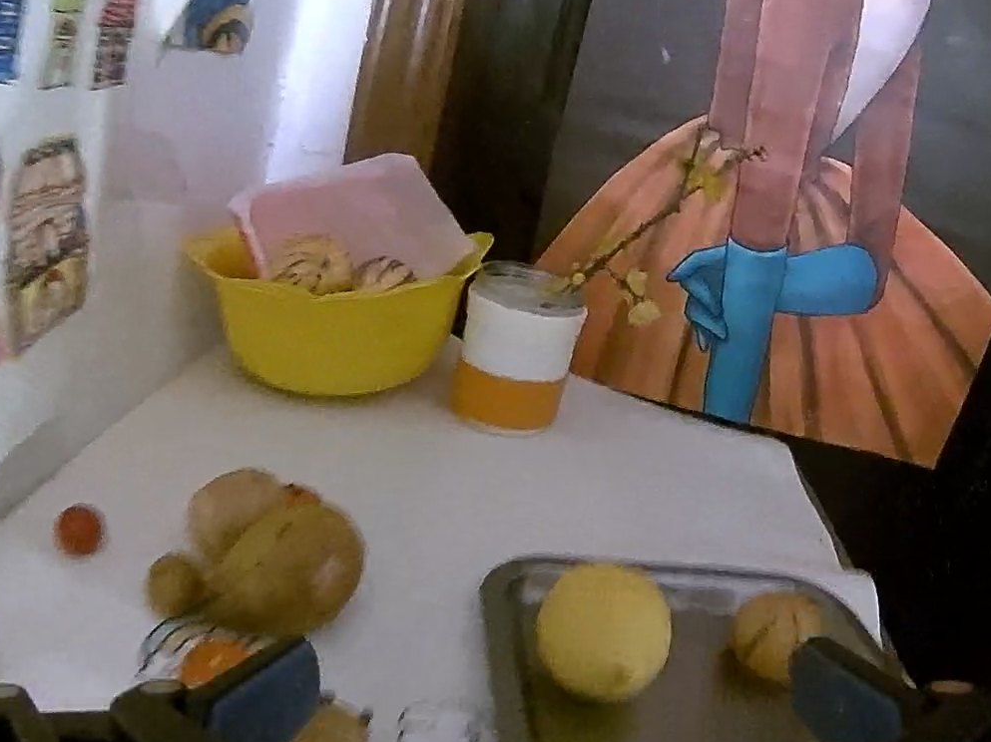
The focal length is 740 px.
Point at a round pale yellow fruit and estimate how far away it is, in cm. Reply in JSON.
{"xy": [607, 615], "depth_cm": 29.0}
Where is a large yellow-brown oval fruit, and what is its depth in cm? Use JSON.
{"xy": [290, 574], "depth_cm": 27.7}
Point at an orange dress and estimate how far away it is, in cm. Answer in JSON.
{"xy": [878, 381], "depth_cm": 87.0}
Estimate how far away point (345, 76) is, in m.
0.541
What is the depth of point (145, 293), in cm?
41.4
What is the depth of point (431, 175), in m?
0.600
